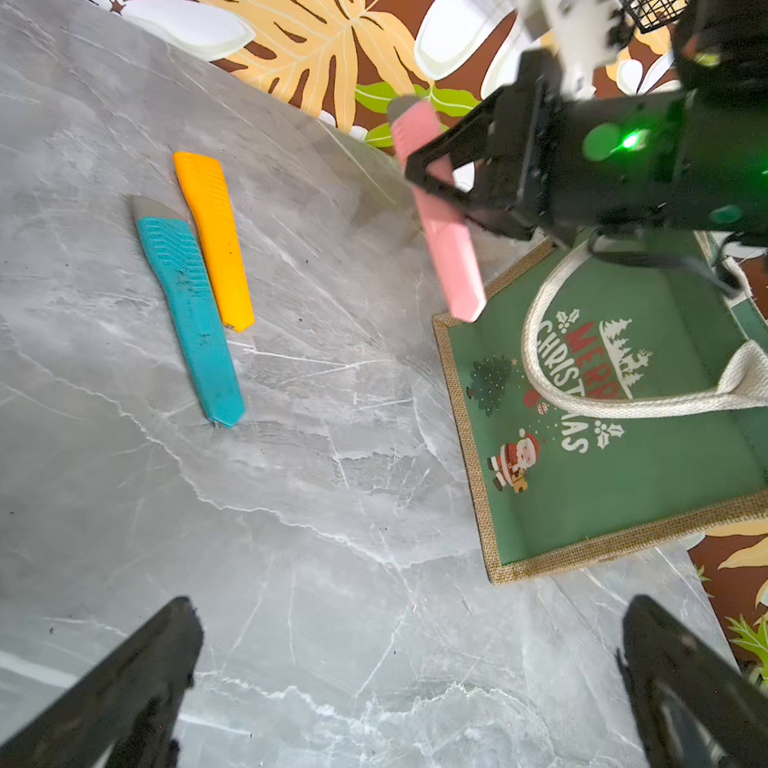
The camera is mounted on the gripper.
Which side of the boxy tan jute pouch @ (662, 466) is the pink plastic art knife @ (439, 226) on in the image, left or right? Left.
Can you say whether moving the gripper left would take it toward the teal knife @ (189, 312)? Yes.
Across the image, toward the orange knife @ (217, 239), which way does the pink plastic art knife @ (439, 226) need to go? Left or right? Left.
